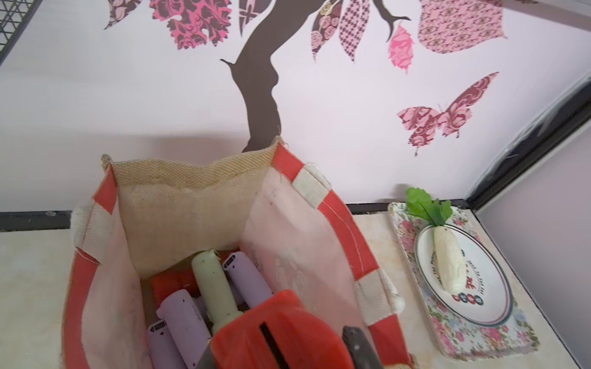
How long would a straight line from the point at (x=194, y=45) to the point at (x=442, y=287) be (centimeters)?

55.9 cm

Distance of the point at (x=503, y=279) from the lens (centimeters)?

58.9 cm

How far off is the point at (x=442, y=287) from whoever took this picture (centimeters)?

54.3 cm

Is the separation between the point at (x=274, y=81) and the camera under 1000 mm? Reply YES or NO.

YES

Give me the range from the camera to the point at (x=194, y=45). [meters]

0.335 m

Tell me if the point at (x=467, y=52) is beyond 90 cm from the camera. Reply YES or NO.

NO

